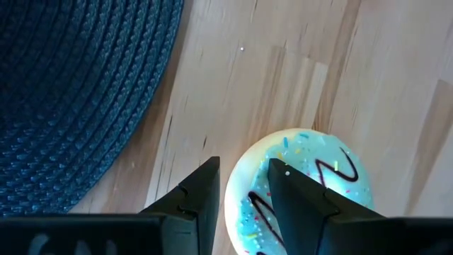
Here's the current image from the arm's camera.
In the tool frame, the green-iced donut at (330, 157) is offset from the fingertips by 0.04 meters to the right, 0.00 meters up and 0.01 meters forward.
